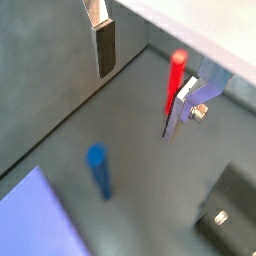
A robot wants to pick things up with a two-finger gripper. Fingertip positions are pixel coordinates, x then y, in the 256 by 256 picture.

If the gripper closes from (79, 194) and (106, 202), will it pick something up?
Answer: No

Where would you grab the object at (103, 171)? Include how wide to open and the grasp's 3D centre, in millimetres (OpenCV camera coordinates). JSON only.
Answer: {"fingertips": [[83, 179], [115, 162]], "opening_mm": 43, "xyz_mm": [-32, 40, 199]}

